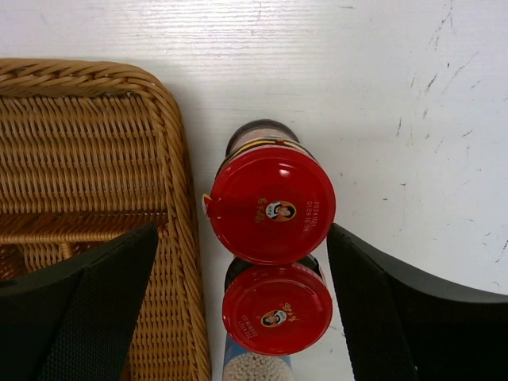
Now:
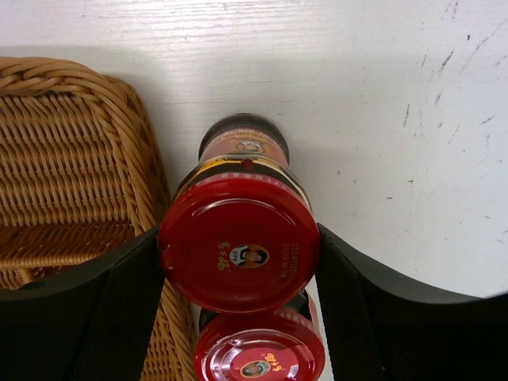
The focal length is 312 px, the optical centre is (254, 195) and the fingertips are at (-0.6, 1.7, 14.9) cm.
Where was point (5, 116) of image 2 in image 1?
[62, 113]
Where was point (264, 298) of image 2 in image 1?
[289, 250]
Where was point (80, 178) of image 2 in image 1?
[117, 171]
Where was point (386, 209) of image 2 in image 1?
[383, 209]
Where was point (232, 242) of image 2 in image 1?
[268, 198]
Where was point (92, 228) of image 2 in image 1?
[123, 215]
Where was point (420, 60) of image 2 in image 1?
[409, 81]
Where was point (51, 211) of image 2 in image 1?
[88, 199]
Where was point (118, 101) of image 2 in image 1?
[168, 99]
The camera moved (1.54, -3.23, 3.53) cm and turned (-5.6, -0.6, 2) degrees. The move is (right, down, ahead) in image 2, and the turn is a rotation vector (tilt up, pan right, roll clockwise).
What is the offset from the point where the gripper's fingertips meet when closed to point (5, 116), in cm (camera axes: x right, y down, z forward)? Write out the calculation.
In image 1: (62, 113)
Lens distortion: small
With the camera's turn undone = (62, 113) rotated by (5.6, 0.6, -2) degrees = (57, 87)
Shift in x = 57 - 5 = 52 px
Pixels from centre = 57 - 254 = -197 px
Depth = (focal length * move right - pixels from centre * move ahead) / shift = (312 * 1.54 - (-197) * 3.53) / 52 = (480.48 - (-695.41)) / 52 = 1175.89 / 52 = 22.6 cm
Right of the camera ≈ -18.2 cm
Down from the camera ≈ -5.8 cm
Offset = (right, down, depth) - fingertips = (-18.2, -5.8, 22.6) - (-0.6, 1.7, 14.9) = (-17.6, -7.5, 7.7) cm
Between the fingers? no
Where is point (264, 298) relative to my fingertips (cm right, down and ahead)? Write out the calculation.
In image 1: (289, 250)
Lens distortion: small
With the camera's turn undone = (289, 250) rotated by (5.6, 0.6, -2) degrees = (293, 218)
Shift in y = 218 - 298 = -80 px
Pixels from centre = 218 - 195 = 23 px
Depth = (focal length * move down - pixels from centre * move ahead) / shift = (312 * (-3.23) - 23 * 3.53) / (-80) = (-1007.76 - 81.19) / (-80) = -1088.95 / (-80) = 13.6 cm
Right of the camera = (x - centre x) * depth / focal length = (264 - 254) * 13.6 / 312 = 0.4 cm
Down from the camera = (y - centre y) * depth / focal length = (298 - 195) * 13.6 / 312 = 4.5 cm
Offset = (right, down, depth) - fingertips = (0.4, 4.5, 13.6) - (-0.6, 1.7, 14.9) = (1.0, 2.8, -1.3) cm
Between the fingers? maybe
